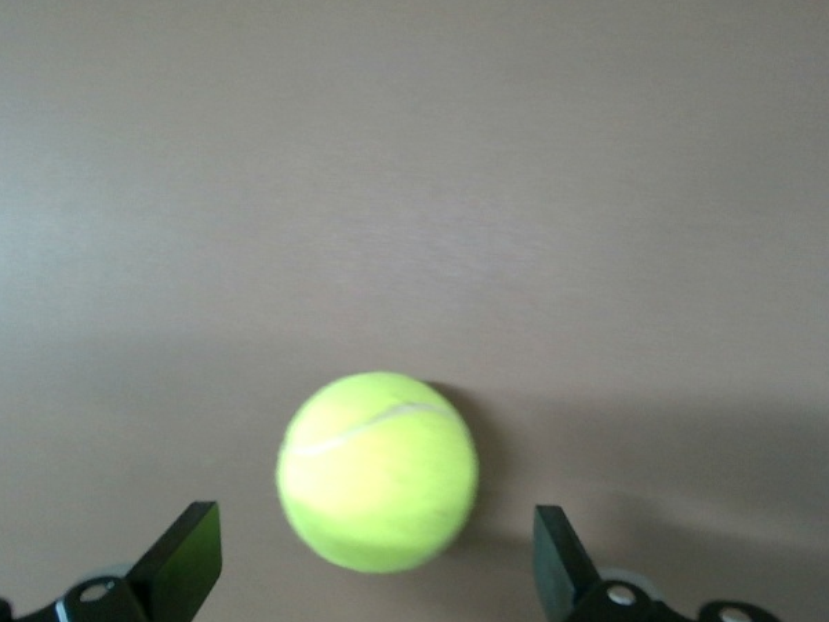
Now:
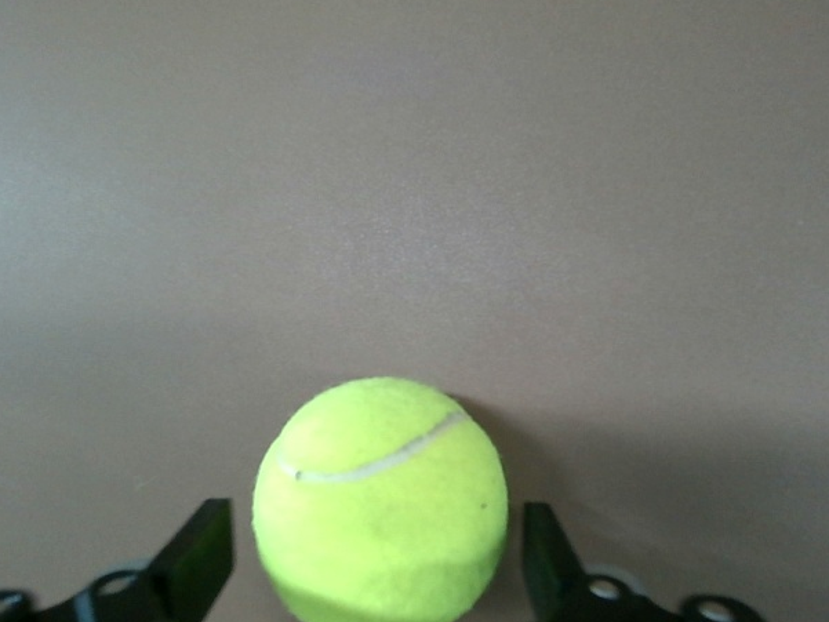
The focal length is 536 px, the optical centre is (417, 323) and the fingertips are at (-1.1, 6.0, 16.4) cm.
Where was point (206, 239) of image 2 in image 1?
[232, 255]
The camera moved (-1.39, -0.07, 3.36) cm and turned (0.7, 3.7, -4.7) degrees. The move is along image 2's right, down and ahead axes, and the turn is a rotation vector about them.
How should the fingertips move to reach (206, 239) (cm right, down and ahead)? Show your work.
In image 1: (232, 255)
Lens distortion: small
Corrected for the turn = (232, 255) rotated by (-0.7, -3.7, 4.7) degrees = (199, 243)
Disparity in x = 199 - 206 = -7 px, too small to triangulate
Estimated depth: about 19.8 cm
Right of the camera = (x - centre x) * depth / focal length = (206 - 417) * 19.8 / 536 = -7.8 cm
Down from the camera = (y - centre y) * depth / focal length = (239 - 323) * 19.8 / 536 = -3.1 cm
From the fingertips = (right, down, depth) - fingertips = (-7.8, -3.1, 19.8) - (-1.1, 6.0, 16.4) = (-6.7, -9.1, 3.4) cm
If I closed now, would that point be between the fingertips? no
